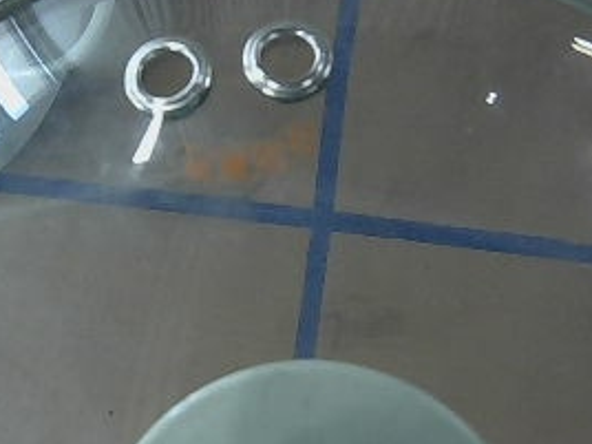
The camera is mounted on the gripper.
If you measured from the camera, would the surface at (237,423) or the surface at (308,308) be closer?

The surface at (237,423).

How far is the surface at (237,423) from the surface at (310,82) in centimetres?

9.8 centimetres.

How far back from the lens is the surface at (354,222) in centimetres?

49.2 centimetres.

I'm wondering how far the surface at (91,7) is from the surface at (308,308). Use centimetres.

27.5 centimetres.

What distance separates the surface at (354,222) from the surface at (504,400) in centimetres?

10.9 centimetres.

